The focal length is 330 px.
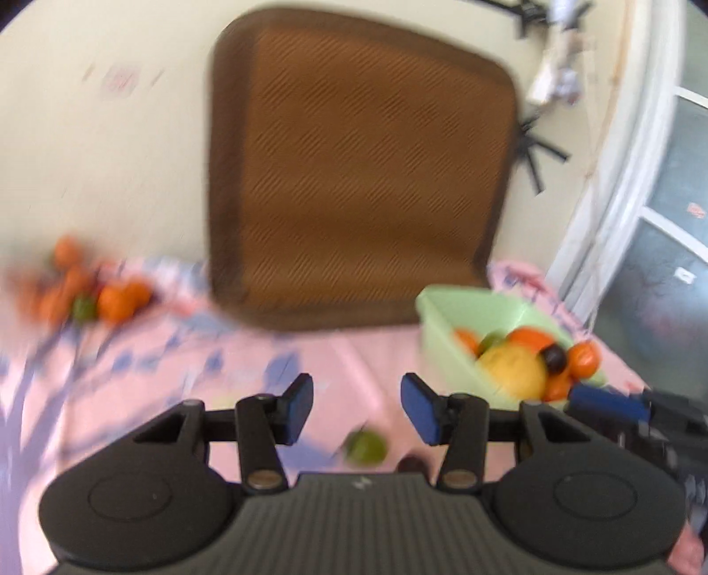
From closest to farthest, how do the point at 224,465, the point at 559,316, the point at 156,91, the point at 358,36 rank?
the point at 224,465 → the point at 156,91 → the point at 358,36 → the point at 559,316

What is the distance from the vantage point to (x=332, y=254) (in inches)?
14.92

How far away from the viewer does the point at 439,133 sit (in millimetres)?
337

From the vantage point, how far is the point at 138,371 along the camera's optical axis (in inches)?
8.26

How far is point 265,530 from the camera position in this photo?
43 mm

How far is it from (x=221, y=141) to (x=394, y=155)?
18.3 centimetres

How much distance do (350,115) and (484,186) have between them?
0.209 meters

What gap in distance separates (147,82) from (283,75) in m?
0.133

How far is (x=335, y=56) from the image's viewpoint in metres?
0.248

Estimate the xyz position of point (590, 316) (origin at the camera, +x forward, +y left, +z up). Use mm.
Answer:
(553, -464, -24)

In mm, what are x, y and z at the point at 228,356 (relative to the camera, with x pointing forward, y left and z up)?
(257, 111, -43)

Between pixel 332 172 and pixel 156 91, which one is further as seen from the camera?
pixel 332 172

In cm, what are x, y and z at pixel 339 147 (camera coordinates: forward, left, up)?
(31.1, 2.3, 16.1)

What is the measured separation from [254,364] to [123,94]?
285 mm

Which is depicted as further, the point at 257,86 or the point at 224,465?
the point at 257,86

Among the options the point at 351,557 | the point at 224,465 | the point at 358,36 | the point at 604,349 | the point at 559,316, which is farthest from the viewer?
the point at 559,316

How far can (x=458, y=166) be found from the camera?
0.370 meters

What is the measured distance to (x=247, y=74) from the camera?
23.2cm

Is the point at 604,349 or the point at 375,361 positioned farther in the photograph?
the point at 604,349

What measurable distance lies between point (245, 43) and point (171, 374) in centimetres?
29.0

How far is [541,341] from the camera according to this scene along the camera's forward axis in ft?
0.900

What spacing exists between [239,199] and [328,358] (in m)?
0.181

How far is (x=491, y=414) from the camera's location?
98mm
